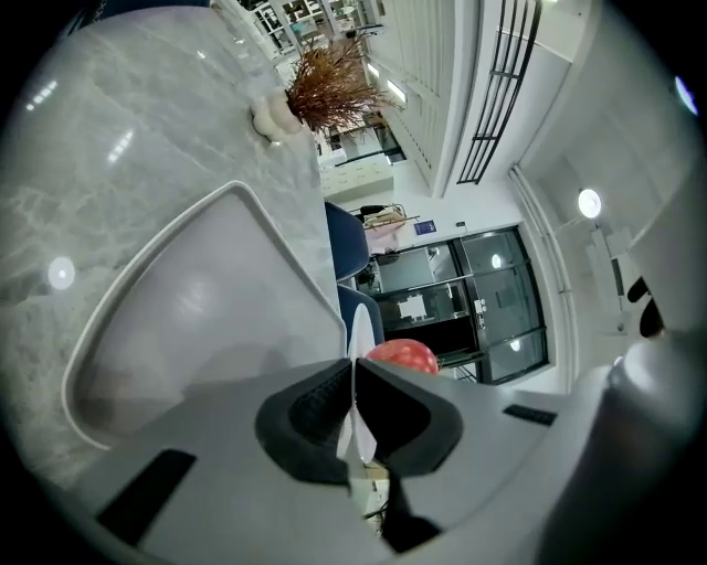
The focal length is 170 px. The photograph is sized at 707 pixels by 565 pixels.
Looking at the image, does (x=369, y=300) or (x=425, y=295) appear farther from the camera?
(x=425, y=295)

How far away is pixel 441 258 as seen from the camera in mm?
3590

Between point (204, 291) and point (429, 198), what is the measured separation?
4.413 metres

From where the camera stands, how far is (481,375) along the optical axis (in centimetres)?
294.0

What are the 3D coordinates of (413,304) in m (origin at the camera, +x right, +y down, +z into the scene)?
(1.358, 0.516, 3.561)

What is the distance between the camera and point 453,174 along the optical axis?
8.826 feet

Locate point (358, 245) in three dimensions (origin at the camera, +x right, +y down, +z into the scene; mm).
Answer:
(31, -176, 822)

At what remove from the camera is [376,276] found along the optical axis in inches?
153.20

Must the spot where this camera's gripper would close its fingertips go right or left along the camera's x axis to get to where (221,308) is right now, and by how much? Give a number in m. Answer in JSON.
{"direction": "left", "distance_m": 0.142}

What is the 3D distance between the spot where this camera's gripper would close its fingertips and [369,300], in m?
0.653

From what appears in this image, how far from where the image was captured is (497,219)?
10.096ft

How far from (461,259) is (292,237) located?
13.254ft

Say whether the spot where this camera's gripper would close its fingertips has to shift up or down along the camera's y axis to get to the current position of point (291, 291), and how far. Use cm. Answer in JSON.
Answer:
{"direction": "up", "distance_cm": 3.5}

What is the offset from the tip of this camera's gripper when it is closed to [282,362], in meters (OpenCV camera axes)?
(-0.109, 0.064, 0.107)

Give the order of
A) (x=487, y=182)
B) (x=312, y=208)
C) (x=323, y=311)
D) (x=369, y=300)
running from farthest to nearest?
(x=487, y=182)
(x=369, y=300)
(x=312, y=208)
(x=323, y=311)

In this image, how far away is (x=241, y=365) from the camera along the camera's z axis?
15.2cm

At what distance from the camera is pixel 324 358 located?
1.109 ft

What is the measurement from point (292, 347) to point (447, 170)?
149.34 inches

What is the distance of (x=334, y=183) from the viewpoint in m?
3.669

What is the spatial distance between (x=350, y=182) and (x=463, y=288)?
11.589 ft

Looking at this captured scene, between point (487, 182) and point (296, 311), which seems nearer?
point (296, 311)

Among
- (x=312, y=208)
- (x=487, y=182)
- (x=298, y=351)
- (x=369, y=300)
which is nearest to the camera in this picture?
(x=298, y=351)

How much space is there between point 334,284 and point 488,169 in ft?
14.834

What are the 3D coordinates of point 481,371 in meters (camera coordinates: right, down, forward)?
(2.905, 2.051, 2.959)

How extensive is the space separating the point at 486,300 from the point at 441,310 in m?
1.121

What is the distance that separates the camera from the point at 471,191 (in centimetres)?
330.7

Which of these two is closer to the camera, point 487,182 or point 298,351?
point 298,351
